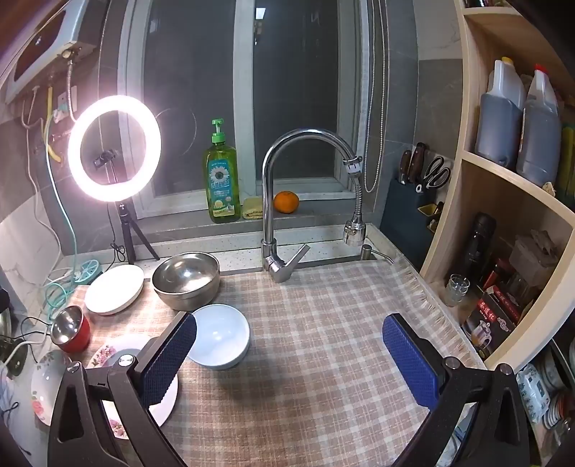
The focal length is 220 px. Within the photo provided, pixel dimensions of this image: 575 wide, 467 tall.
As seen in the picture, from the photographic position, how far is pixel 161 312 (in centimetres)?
37.4

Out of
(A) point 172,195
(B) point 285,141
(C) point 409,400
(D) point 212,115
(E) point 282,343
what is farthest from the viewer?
(A) point 172,195

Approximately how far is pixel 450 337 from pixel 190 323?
0.452 meters

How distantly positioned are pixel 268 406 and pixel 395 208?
599 millimetres

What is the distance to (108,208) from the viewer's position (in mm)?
490

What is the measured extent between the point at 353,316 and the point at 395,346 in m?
0.320

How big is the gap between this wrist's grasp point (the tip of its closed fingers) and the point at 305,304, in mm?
296

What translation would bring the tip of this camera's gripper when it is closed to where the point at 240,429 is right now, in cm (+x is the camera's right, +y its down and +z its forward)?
(-6.4, 19.7, 8.3)

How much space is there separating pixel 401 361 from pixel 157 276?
1.444 ft

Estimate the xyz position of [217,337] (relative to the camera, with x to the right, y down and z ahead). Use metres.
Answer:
(-0.114, 0.142, 0.323)

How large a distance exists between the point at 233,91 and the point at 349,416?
784mm

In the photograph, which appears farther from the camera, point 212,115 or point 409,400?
point 212,115

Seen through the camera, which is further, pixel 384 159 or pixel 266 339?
pixel 384 159

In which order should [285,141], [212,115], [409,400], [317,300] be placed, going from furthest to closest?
[212,115] → [317,300] → [285,141] → [409,400]

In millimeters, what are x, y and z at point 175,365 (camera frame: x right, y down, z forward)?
(-48, 49, 75)

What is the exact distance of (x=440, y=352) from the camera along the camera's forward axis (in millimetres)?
300

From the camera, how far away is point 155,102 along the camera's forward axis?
477 mm

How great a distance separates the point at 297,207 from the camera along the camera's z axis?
0.682 m

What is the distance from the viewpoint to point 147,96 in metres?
0.456

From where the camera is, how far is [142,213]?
633 mm

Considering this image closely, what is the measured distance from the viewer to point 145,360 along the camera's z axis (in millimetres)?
61

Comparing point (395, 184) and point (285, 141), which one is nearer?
point (285, 141)

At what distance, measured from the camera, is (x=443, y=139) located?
1.442 ft

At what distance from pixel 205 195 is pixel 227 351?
20.42 inches

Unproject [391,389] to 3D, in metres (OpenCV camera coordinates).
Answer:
(0.153, 0.210, 0.256)

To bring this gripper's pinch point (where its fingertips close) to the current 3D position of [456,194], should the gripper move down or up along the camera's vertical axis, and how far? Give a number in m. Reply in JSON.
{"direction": "up", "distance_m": 0.148}

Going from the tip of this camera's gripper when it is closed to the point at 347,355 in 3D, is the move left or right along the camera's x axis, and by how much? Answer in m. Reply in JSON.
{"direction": "right", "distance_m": 0.092}
